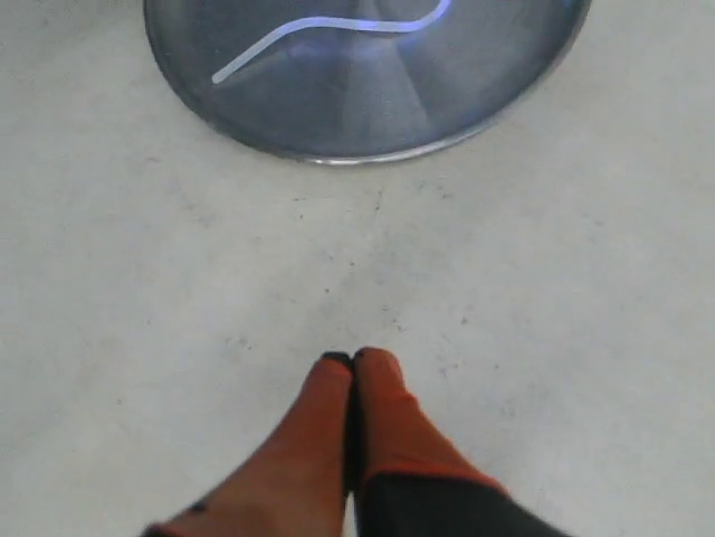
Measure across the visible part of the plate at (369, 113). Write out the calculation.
Physical size ≈ 20.4 cm
Opposite edges: (169, 82), (534, 82)
Apparent size = 534 − 169 = 365 px
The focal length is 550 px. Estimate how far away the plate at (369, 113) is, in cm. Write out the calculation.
Depth = focal length × physical size / apparent size = 550 × 20.4 / 365 = 30.7 cm
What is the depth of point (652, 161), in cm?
28.4
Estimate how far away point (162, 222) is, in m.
0.309
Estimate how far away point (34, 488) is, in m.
0.272
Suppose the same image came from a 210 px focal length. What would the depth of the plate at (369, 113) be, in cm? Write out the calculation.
Depth = focal length × physical size / apparent size = 210 × 20.4 / 365 = 11.7 cm
